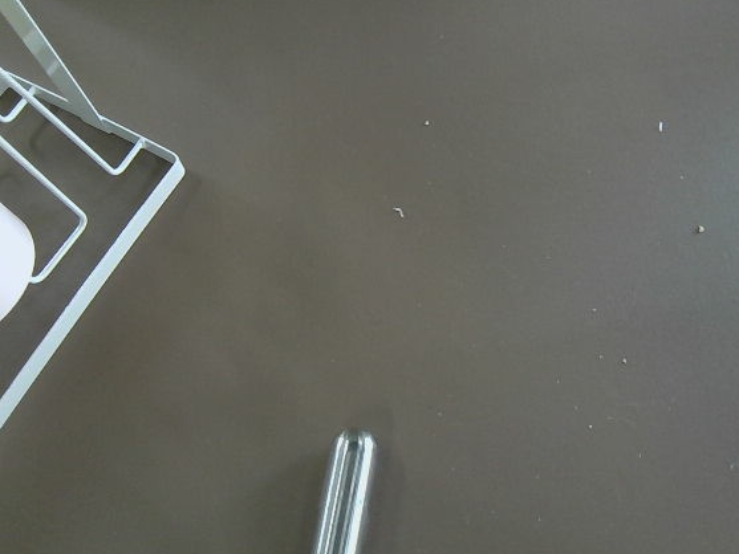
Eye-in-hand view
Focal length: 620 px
pixel 364,298 camera range ... 0.342 m.
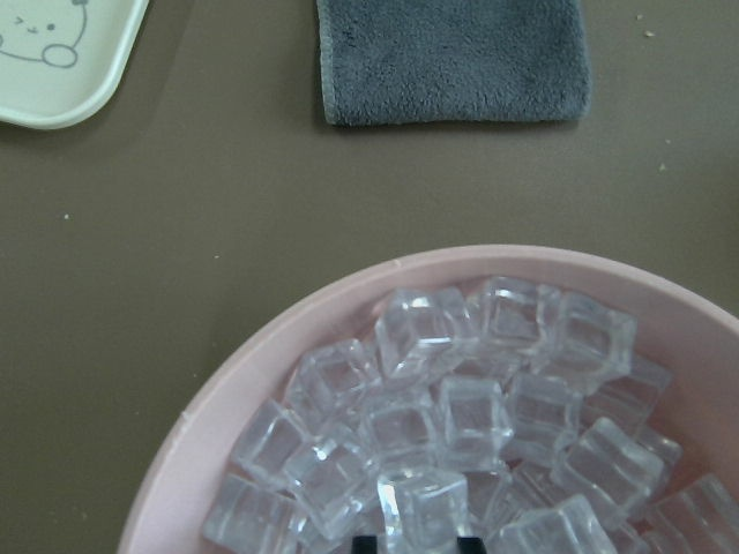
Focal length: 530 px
pixel 435,165 camera range ... 0.252 m.
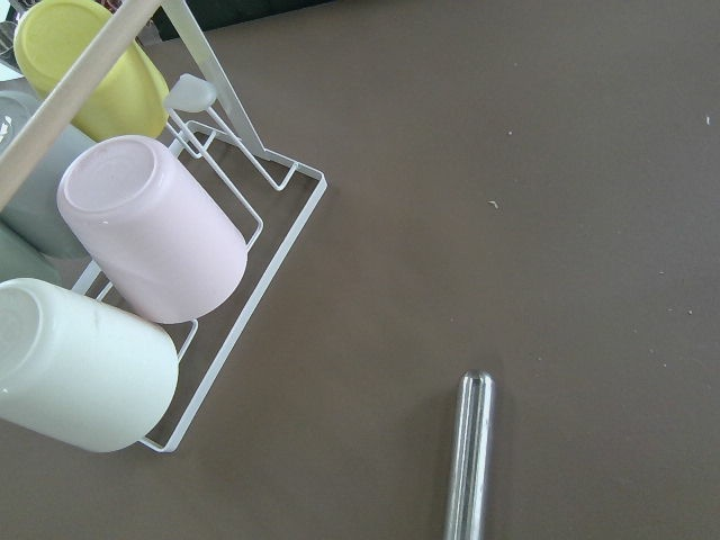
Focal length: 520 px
pixel 203,504 camera range ... 0.341 m.
